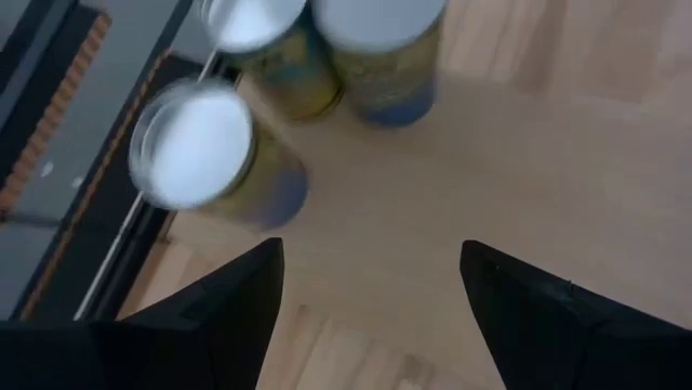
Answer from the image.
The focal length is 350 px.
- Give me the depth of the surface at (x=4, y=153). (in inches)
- 60.2 inches.
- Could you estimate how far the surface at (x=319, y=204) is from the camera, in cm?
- 25.9 centimeters.
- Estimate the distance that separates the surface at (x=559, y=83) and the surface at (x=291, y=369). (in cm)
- 32.1 centimeters.
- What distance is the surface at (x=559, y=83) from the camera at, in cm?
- 28.6 centimeters.
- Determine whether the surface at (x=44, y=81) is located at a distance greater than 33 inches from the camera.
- Yes.
